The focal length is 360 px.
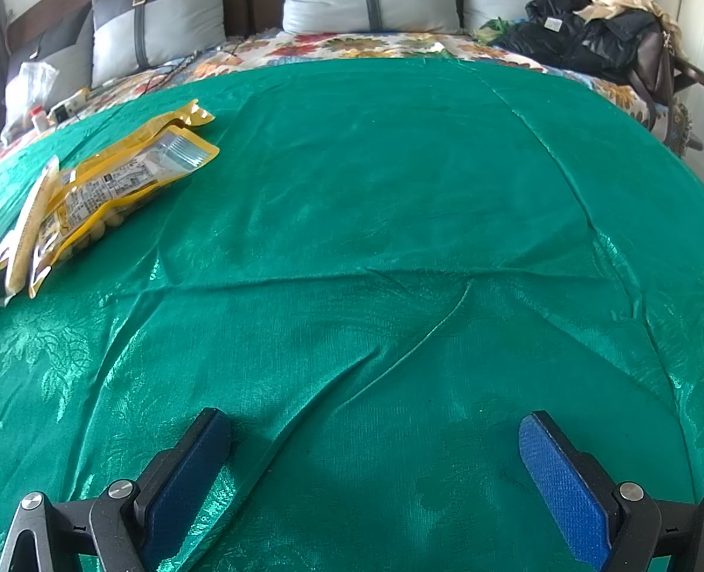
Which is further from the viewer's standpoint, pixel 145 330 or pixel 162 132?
pixel 162 132

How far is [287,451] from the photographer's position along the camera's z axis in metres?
0.105

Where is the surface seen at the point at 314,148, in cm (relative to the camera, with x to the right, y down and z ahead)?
(-2.5, -9.2, 22.7)

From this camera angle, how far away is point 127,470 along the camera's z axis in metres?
0.099

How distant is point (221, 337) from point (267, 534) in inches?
3.00

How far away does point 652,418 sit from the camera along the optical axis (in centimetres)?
9.7

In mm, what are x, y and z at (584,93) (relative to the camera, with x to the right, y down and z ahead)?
(294, -257, 347)

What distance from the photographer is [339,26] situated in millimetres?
881

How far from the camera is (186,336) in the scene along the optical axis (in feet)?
0.446

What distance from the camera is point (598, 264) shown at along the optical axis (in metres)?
0.149

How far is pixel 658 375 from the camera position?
0.108 m

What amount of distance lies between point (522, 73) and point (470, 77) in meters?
0.105

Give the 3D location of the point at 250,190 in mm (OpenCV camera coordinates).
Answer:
(-59, -56, 199)

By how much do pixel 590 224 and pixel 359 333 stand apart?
0.146 meters

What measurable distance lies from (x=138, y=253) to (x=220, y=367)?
0.096 meters

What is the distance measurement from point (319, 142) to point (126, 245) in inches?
5.50

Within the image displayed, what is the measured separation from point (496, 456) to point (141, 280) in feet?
0.566

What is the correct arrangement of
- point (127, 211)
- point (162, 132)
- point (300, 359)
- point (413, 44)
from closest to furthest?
point (300, 359) → point (127, 211) → point (162, 132) → point (413, 44)

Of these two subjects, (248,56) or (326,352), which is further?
(248,56)

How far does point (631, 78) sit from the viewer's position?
0.654 meters

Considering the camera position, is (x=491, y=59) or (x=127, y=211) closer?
(x=127, y=211)

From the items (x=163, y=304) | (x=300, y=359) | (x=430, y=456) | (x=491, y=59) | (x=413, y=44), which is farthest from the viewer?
(x=413, y=44)

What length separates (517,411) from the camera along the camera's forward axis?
0.108 meters
